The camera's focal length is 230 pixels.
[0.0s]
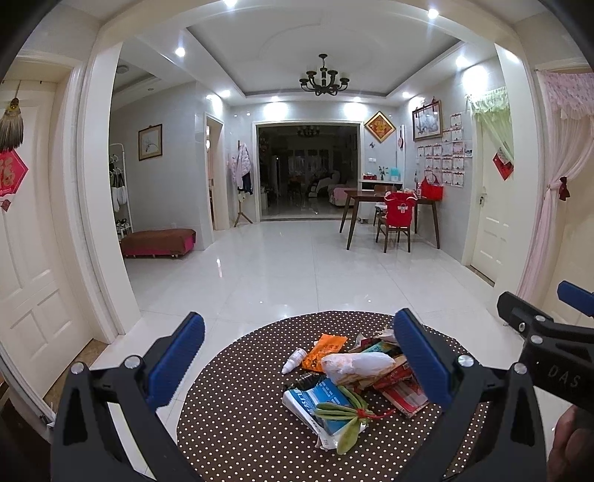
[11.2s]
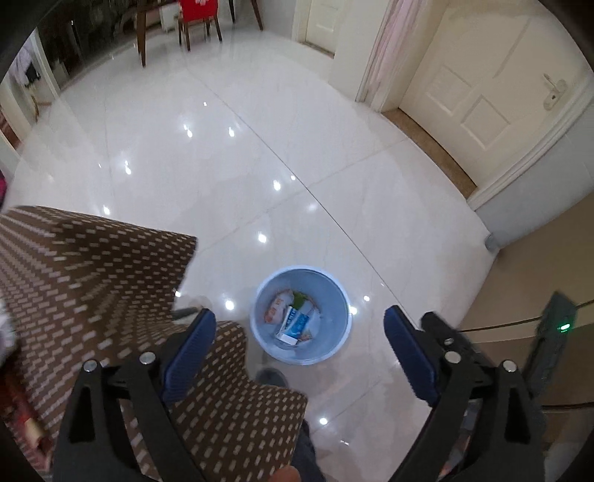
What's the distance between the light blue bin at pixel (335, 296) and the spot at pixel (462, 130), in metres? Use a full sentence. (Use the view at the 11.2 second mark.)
The vector from the light blue bin at pixel (335, 296) to the spot at pixel (462, 130) has a length of 1.38 m.

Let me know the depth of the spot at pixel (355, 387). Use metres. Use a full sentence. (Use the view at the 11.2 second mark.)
The camera sees the spot at pixel (355, 387) at a depth of 0.74 m.

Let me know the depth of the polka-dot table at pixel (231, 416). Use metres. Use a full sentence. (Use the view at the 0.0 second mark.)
From the lens, the polka-dot table at pixel (231, 416) is about 0.28 m away.

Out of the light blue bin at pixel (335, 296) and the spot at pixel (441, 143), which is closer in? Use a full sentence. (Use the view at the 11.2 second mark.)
Depth-wise, of the light blue bin at pixel (335, 296) and the spot at pixel (441, 143), the nearer is the light blue bin at pixel (335, 296).

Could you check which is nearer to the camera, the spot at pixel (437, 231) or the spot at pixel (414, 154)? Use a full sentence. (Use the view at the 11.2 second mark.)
When the spot at pixel (437, 231) and the spot at pixel (414, 154) are compared by distance to the camera, the closer is the spot at pixel (437, 231).

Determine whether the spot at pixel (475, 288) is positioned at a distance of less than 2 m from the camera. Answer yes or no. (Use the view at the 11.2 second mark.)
Yes

